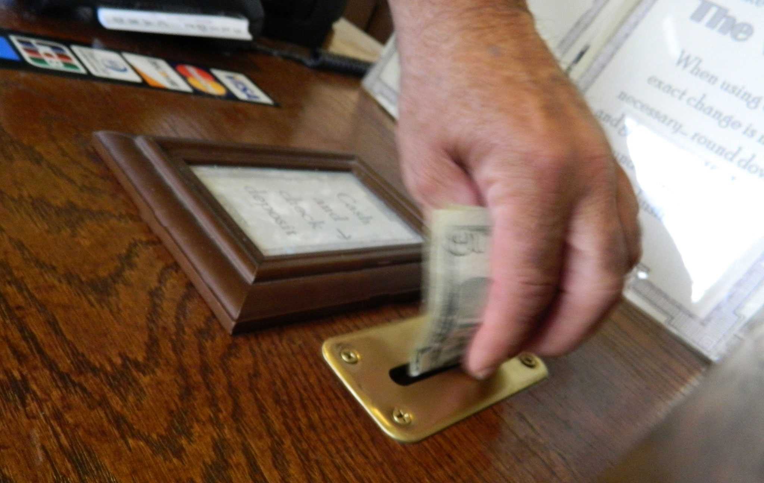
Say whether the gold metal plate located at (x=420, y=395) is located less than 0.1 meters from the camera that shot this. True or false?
false
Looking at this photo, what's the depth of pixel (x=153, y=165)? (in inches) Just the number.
15.3
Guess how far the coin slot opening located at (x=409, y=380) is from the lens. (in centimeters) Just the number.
37.4
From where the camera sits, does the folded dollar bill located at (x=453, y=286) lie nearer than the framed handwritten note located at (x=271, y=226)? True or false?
true
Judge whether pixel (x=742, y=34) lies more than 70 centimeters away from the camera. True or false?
false
